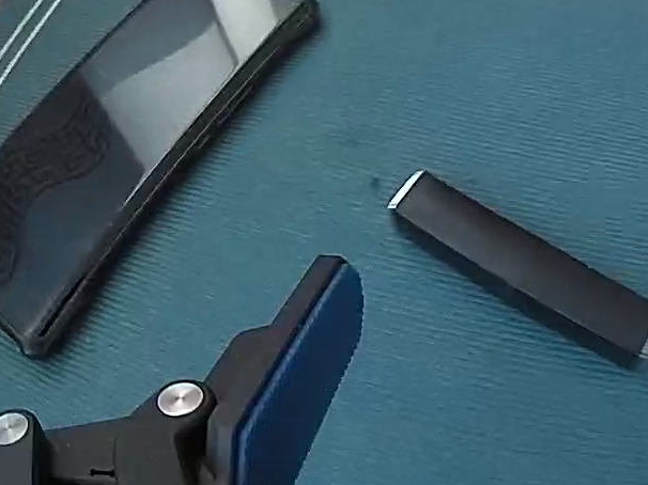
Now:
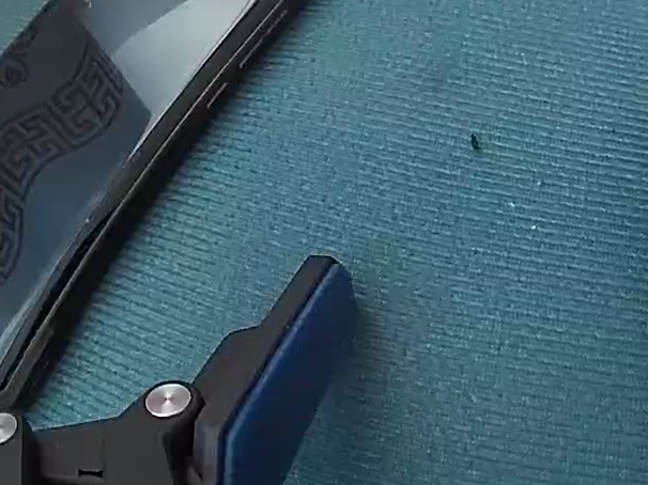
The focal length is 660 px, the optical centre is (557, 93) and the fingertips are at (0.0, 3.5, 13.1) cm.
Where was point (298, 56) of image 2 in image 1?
[256, 123]
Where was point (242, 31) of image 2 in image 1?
[226, 93]
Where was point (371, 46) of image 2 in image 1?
[310, 113]
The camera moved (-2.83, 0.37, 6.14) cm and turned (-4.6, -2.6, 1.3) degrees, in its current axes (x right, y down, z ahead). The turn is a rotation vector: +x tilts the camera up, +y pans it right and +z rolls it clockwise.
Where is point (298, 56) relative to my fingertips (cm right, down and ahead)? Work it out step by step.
Same point in image 1: (256, 123)
Lens distortion: too large to triangulate
Depth: about 14.9 cm
Right of the camera: about -6.2 cm
Down from the camera: about -0.9 cm
From the fingertips = (right, down, depth) - fingertips = (-6.2, -0.9, 14.9) - (0.0, 3.5, 13.1) = (-6.2, -4.4, 1.8) cm
Is that point where the fingertips would close? no
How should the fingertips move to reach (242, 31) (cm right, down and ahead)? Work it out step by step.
Same point in image 1: (226, 93)
Lens distortion: too large to triangulate
Depth: about 14.1 cm
Right of the camera: about -7.3 cm
Down from the camera: about -1.4 cm
From the fingertips = (right, down, depth) - fingertips = (-7.3, -1.4, 14.1) - (0.0, 3.5, 13.1) = (-7.3, -4.9, 1.0) cm
Is that point where the fingertips would close? no
